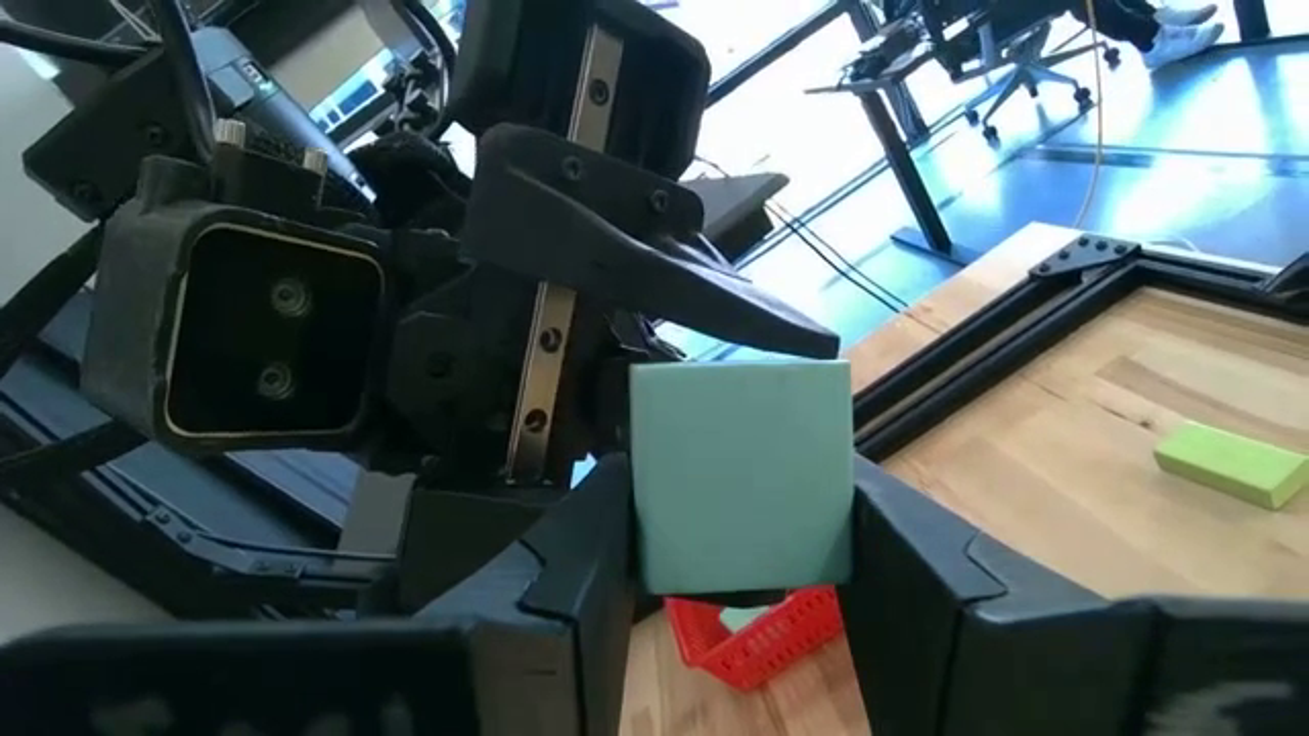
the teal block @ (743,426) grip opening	0.03m
